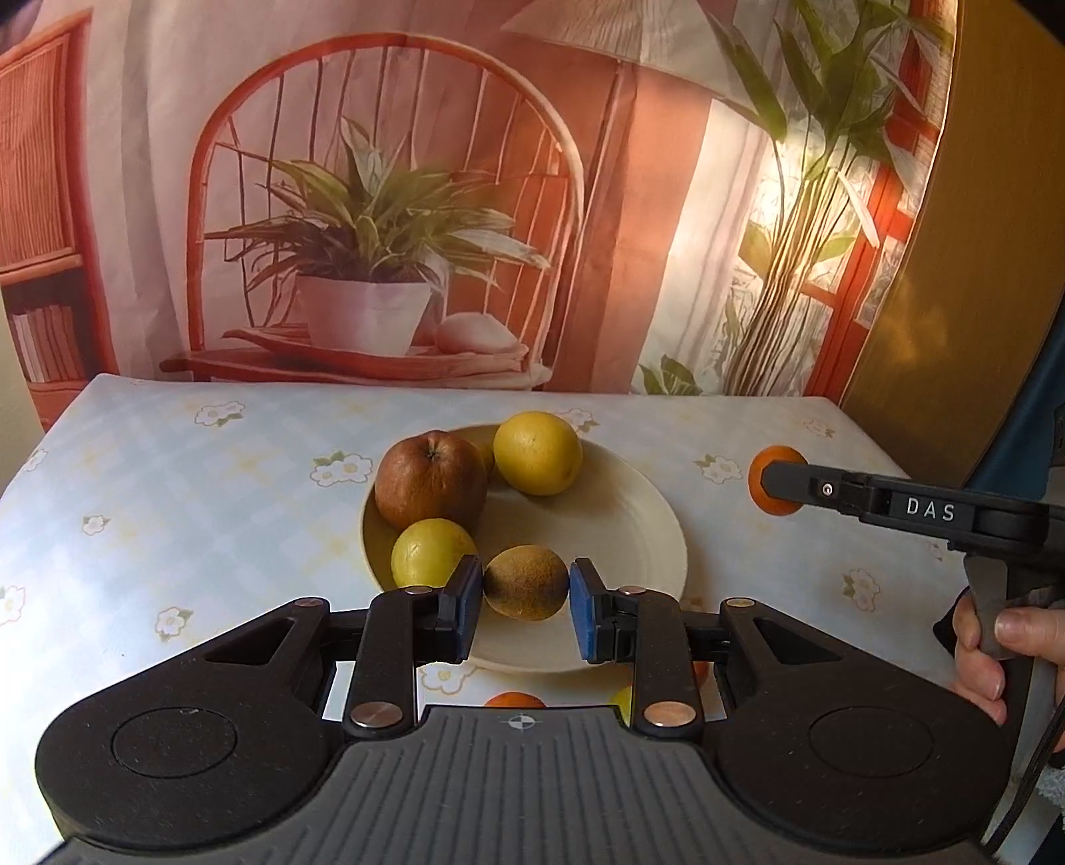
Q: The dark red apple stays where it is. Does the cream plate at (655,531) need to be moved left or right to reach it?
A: left
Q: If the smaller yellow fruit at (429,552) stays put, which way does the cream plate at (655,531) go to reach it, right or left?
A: left
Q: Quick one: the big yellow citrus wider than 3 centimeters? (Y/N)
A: Y
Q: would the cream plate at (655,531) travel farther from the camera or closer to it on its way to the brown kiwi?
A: closer
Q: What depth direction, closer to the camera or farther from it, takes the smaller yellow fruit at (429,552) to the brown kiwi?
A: closer
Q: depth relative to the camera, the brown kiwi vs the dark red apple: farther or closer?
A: closer
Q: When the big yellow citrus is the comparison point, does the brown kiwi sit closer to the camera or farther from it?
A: closer
